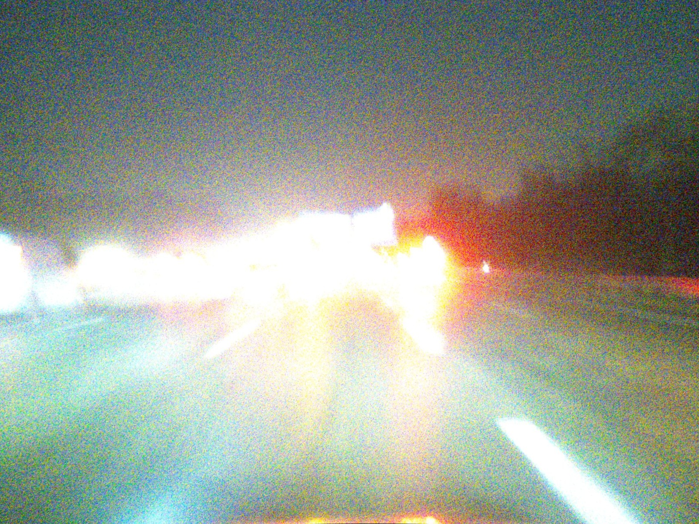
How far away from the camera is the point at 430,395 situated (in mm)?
8089

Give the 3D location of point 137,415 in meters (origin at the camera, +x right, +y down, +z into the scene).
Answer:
(-2.06, 1.43, 6.94)

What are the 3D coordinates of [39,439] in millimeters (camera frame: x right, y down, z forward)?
(-2621, 1435, 6045)

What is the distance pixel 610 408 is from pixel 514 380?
166 centimetres

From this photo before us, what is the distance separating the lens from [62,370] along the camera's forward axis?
9520 millimetres

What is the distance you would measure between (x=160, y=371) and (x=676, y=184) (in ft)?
136

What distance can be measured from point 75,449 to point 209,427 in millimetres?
1170

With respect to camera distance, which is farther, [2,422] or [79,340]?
[79,340]

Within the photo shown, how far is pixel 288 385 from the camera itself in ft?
29.2

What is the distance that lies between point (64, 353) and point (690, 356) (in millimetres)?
10033

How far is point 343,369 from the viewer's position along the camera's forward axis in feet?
32.4

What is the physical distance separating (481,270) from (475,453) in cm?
5500

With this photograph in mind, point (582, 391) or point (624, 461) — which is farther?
point (582, 391)

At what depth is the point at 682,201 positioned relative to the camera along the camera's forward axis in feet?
142

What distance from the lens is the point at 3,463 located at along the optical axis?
17.5 feet

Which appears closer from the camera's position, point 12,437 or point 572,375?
point 12,437

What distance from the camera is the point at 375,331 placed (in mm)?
14807

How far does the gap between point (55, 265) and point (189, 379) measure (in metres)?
10.7

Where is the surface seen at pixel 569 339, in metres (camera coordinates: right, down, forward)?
(4.38, 1.47, 13.97)

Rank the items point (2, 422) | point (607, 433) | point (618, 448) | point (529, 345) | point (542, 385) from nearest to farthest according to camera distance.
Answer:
point (618, 448)
point (607, 433)
point (2, 422)
point (542, 385)
point (529, 345)

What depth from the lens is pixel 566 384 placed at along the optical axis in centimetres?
866

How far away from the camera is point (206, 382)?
880 cm

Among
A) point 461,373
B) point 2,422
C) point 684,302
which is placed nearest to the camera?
point 2,422
